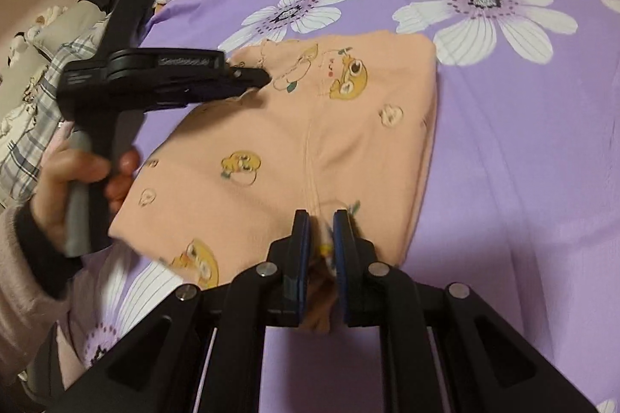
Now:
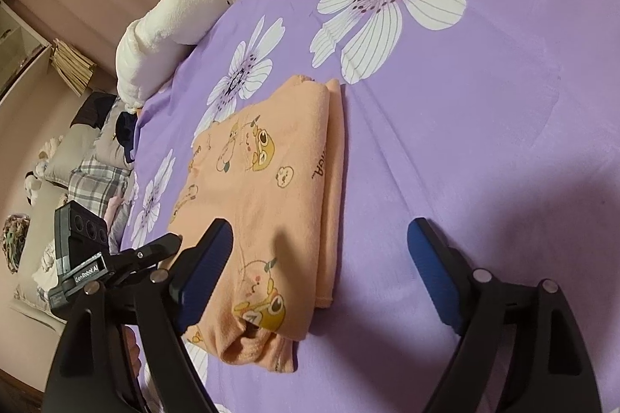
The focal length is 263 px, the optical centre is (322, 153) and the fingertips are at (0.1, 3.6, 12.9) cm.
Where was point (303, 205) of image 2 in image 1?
[407, 150]
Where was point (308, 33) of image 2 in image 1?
[390, 2]
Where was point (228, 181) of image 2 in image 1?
[292, 101]
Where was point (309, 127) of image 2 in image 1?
[424, 77]
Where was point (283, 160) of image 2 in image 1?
[388, 98]
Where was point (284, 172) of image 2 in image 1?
[390, 111]
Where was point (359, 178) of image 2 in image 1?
[450, 147]
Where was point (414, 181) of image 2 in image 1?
[502, 167]
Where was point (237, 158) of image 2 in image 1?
[310, 81]
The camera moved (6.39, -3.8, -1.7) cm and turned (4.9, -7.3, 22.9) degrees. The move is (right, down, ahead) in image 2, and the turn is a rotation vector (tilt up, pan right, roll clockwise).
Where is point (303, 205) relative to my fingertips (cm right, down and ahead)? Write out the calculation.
Same point in image 1: (407, 150)
Lens distortion: small
Corrected for the turn = (407, 150) rotated by (-4.9, 7.3, -22.9) degrees = (441, 131)
Disparity in x = 441 - 303 = 138 px
Pixels from centre = 441 - 322 = 119 px
Depth = (focal length · move right - pixels from centre · move ahead) / disparity = (263 · 6.39 - 119 · (-1.7)) / 138 = (1680.57 - (-202.3)) / 138 = 1882.87 / 138 = 13.6 cm
Right of the camera = (x - centre x) · depth / focal length = (303 - 322) · 13.6 / 263 = -1.0 cm
Down from the camera = (y - centre y) · depth / focal length = (205 - 153) · 13.6 / 263 = 2.7 cm
From the fingertips = (right, down, depth) - fingertips = (-1.0, 2.7, 13.6) - (0.1, 3.6, 12.9) = (-1.1, -0.9, 0.7) cm
Would the fingertips close on that exact spot? maybe
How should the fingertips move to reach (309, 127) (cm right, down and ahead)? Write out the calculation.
Same point in image 1: (424, 77)
Lens distortion: small
Corrected for the turn = (424, 77) rotated by (-4.9, 7.3, -22.9) degrees = (425, 56)
Disparity in x = 425 - 309 = 116 px
Pixels from centre = 425 - 322 = 103 px
Depth = (focal length · move right - pixels from centre · move ahead) / disparity = (263 · 6.39 - 103 · (-1.7)) / 116 = (1680.57 - (-175.1)) / 116 = 1855.67 / 116 = 16.0 cm
Right of the camera = (x - centre x) · depth / focal length = (309 - 322) · 16.0 / 263 = -0.8 cm
Down from the camera = (y - centre y) · depth / focal length = (127 - 153) · 16.0 / 263 = -1.6 cm
From the fingertips = (right, down, depth) - fingertips = (-0.8, -1.6, 16.0) - (0.1, 3.6, 12.9) = (-0.9, -5.2, 3.1) cm
Would the fingertips close on that exact spot? no
